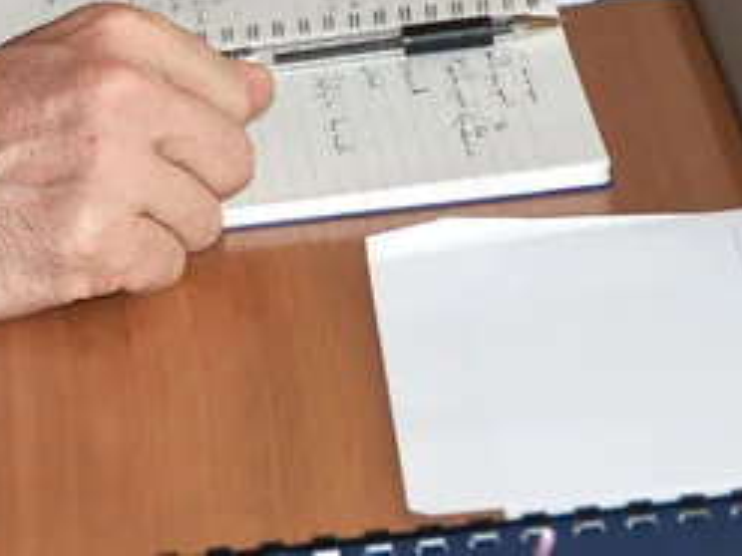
- Depth of the silver pen at (396, 40) from the viewer? Answer in a sentence.
- The silver pen at (396, 40) sits 1.173 m from the camera.
